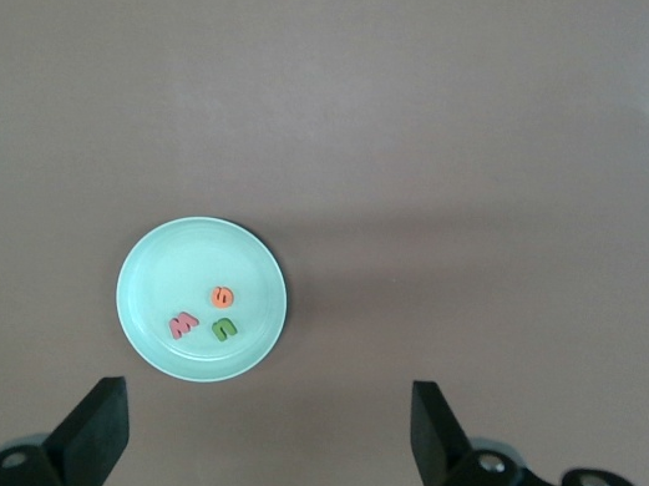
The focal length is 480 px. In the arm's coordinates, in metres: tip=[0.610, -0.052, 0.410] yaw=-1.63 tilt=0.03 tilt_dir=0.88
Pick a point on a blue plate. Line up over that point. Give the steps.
Blue plate: pixel (201, 288)
Where the gripper would land: (301, 230)
Gap right in the picture ≈ -0.121 m
Gap up in the picture ≈ -0.068 m
Picture right, in the arm's axes = (cos(yaw), sin(yaw)) = (cos(-1.63), sin(-1.63)) = (-0.059, -0.998)
Picture up, in the arm's axes = (-sin(yaw), cos(yaw)) = (0.998, -0.059)
Move = gap right * picture right + gap up * picture up = -0.121 * (-0.059, -0.998) + (-0.068) * (0.998, -0.059) = (-0.061, 0.125) m
Goal = tip + move = (0.610, -0.052) + (-0.061, 0.125) = (0.549, 0.073) m
Length of the move = sqrt((-0.061)^2 + 0.125^2) = 0.139 m
Lined up already (within 0.02 m)? 0.139 >= 0.02, so no
